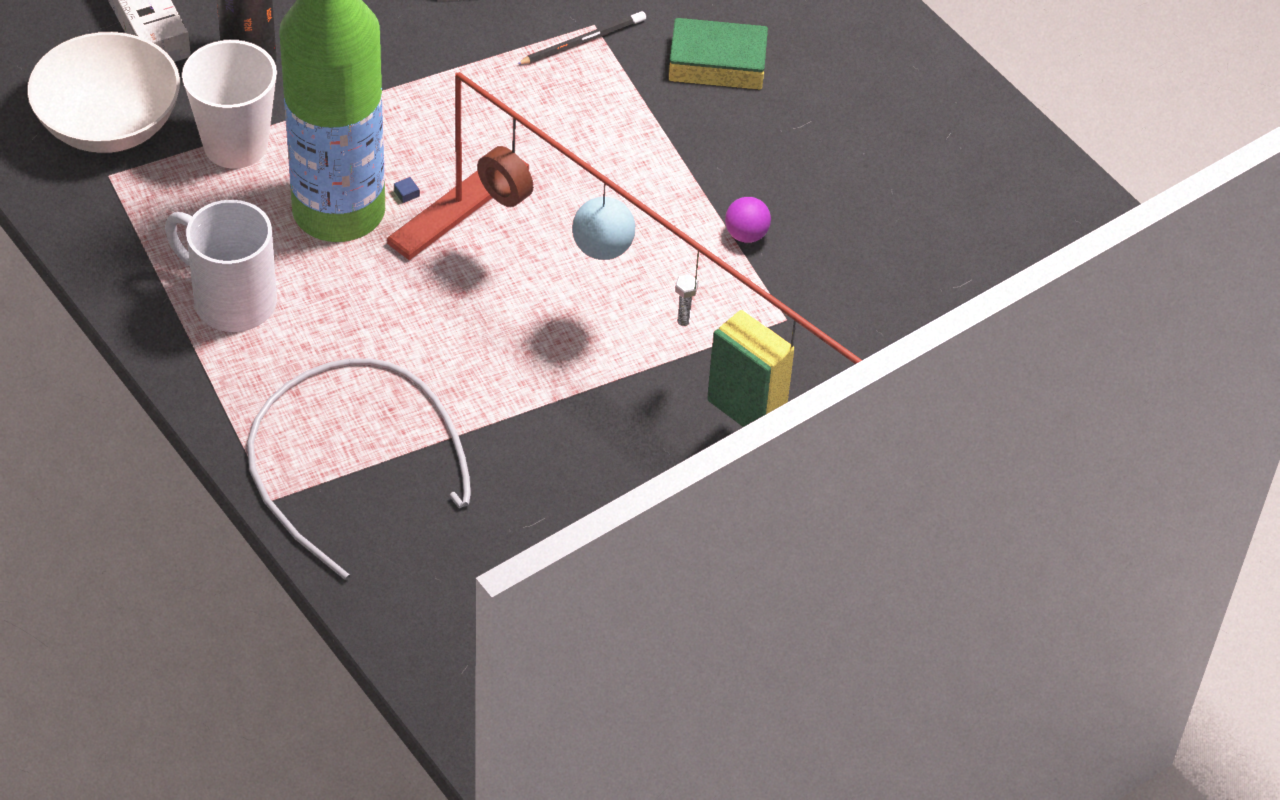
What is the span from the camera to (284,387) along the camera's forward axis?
267.5 cm

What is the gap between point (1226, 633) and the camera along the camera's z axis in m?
3.446

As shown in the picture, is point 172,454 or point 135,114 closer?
point 135,114

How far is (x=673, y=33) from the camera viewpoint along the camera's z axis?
2938 mm

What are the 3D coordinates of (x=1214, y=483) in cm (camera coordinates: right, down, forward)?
(54.2, 7.9, 282.6)

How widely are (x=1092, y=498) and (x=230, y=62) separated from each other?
0.901 m

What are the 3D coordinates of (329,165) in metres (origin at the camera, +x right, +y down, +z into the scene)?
(-0.281, -0.212, 2.708)

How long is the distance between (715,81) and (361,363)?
0.488 meters

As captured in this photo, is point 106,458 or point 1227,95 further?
point 1227,95

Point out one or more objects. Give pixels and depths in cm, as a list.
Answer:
- pencil (583,38): 295.8 cm
- cup (231,100): 285.6 cm

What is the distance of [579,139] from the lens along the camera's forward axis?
2885mm

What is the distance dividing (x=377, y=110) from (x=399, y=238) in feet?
0.469

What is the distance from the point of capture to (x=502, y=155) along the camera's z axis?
2690 millimetres

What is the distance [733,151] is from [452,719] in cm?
69.3

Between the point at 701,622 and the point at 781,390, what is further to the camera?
the point at 781,390

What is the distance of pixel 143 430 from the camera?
140.02 inches

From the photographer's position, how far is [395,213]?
2.816 meters

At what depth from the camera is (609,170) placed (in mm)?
2861
